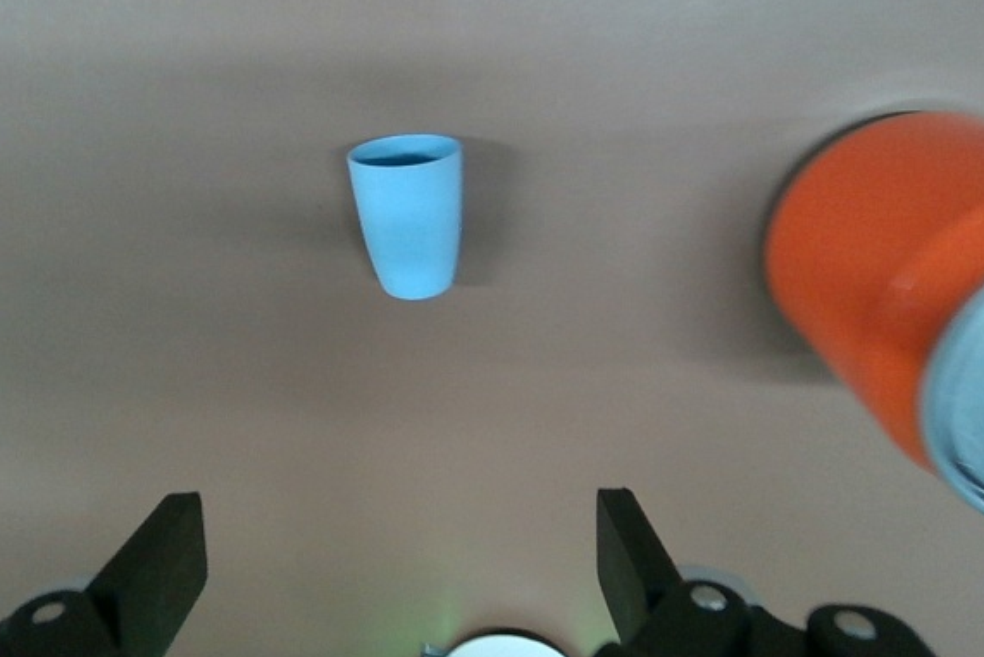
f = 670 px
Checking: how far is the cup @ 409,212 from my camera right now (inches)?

17.3 in.

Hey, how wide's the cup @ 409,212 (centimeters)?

7.1 cm.

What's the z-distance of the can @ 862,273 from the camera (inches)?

14.0 in.

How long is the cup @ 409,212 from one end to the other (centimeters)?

11.8 cm.

